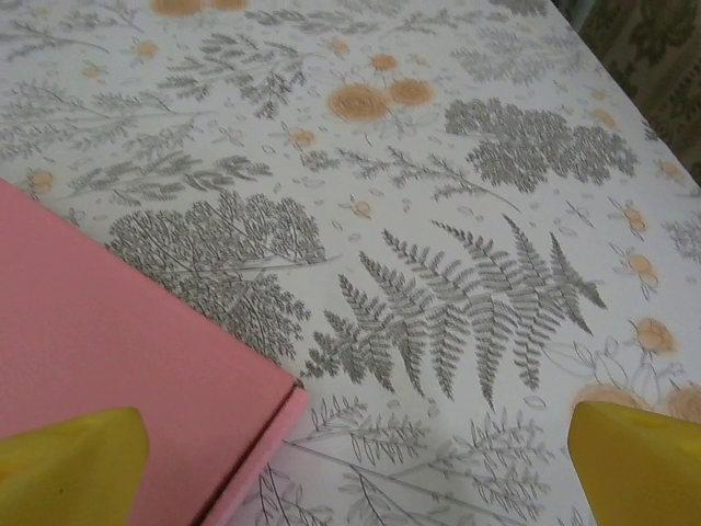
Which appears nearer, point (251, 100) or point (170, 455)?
point (170, 455)

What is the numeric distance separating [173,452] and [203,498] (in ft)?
0.058

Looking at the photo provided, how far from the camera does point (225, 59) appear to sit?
11.99 inches

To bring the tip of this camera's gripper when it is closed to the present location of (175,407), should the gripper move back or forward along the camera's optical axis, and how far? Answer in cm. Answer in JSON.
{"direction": "forward", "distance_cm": 5.3}

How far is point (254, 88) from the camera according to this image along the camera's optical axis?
0.290 meters

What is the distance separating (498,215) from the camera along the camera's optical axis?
0.247 meters

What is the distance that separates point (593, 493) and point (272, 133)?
0.243m

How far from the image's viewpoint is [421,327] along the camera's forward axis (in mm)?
202

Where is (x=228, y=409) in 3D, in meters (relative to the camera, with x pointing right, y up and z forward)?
(-0.044, -0.051, 0.148)

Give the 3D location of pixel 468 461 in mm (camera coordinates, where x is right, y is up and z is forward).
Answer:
(46, -80, 171)

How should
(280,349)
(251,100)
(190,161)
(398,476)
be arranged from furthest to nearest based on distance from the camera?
(251,100)
(190,161)
(280,349)
(398,476)

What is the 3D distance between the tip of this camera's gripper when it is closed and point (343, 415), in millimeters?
88

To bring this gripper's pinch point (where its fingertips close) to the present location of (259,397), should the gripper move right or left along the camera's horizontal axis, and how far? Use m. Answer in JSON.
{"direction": "left", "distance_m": 0.035}

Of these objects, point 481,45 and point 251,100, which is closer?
point 251,100

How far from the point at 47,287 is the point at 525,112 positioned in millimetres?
303

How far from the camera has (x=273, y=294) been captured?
20.5cm

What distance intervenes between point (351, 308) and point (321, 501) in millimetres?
82

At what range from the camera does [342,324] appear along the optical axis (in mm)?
199

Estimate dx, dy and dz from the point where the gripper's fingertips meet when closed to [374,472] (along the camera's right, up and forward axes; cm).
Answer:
(0.7, -4.6, 7.2)

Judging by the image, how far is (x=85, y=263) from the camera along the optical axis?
0.173 m

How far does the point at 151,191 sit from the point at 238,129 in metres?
0.067

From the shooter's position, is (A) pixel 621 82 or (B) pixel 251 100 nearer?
(B) pixel 251 100

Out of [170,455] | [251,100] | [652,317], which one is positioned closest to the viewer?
[170,455]

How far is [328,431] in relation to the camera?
172 millimetres

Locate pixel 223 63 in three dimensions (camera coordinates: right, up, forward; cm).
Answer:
(-9.2, 14.2, 30.3)

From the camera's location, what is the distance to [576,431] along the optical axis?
0.092 meters

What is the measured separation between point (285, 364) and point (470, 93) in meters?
0.237
